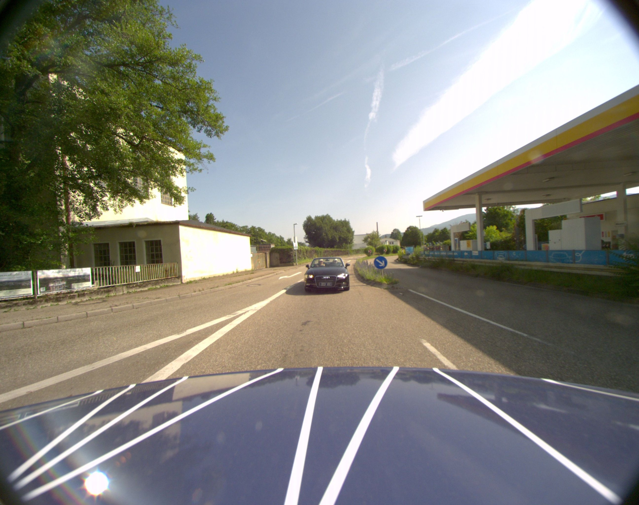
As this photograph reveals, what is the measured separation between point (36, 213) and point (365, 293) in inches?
425

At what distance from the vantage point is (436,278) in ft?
39.6

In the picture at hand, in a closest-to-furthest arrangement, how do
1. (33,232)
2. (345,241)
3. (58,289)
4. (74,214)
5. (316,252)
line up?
(58,289), (33,232), (74,214), (316,252), (345,241)

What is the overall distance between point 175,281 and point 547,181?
805 inches

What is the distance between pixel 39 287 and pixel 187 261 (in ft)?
20.8

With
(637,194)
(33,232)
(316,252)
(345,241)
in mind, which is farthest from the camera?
(345,241)

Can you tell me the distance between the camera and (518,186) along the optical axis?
12.9 meters

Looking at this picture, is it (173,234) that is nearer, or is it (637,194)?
(173,234)

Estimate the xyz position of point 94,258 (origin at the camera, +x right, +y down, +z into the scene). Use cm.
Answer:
(-1300, 19, 1286)

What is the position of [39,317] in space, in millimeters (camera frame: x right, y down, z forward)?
(-7604, 1700, 6058)

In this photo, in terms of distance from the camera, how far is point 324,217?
71.3 meters

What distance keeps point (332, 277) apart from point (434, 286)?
15.1ft

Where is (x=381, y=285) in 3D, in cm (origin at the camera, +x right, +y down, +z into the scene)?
(253, 126, 940)

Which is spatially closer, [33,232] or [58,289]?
[58,289]

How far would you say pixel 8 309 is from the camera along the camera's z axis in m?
6.16

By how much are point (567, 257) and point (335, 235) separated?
56794 mm

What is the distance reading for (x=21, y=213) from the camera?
7516 millimetres

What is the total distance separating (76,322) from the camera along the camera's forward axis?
5826 millimetres

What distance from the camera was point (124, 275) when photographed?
1260cm

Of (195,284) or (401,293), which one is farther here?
(195,284)

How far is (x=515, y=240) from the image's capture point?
28.6 metres

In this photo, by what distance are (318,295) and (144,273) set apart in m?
10.5

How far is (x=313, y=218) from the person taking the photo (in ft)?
232
